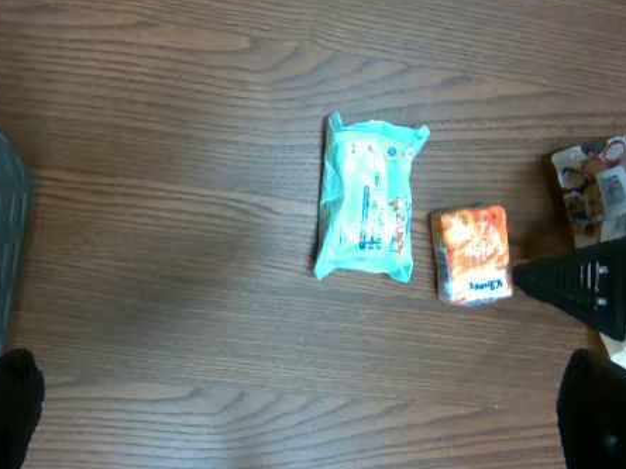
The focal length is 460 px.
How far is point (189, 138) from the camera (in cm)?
36.1
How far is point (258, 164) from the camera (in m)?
0.367
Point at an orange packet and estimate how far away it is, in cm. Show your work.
Location: (471, 245)
Edges: (467, 209), (476, 303)
Span in the image = √((476 - 467)² + (303 - 209)²) = 94 px
True span ≈ 7.6 cm
Depth = focal length · true span / span in the image = 460 · 7.6 / 94 = 37.2 cm
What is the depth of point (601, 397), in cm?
8.2
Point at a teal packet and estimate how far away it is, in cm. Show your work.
Location: (374, 147)
Edges: (360, 269), (379, 121)
Span in the image = √((379 - 360)² + (269 - 121)²) = 149 px
True span ≈ 11.6 cm
Depth = focal length · true span / span in the image = 460 · 11.6 / 149 = 35.8 cm
